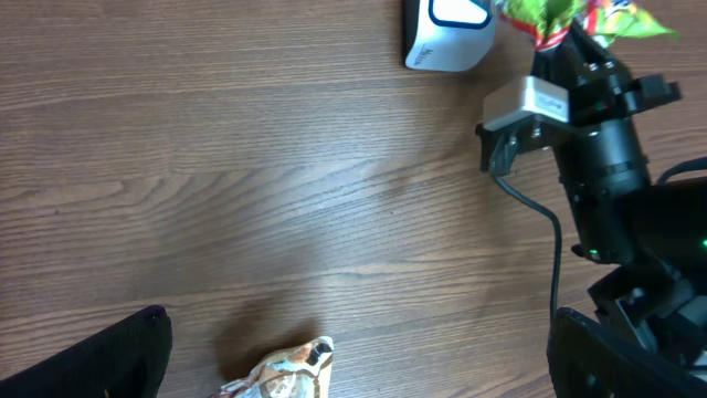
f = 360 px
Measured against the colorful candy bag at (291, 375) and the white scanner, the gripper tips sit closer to the colorful candy bag.
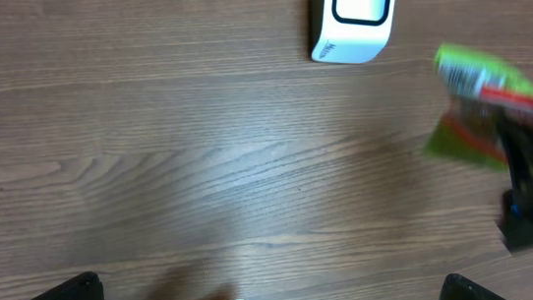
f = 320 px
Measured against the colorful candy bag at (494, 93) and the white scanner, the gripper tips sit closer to the colorful candy bag.
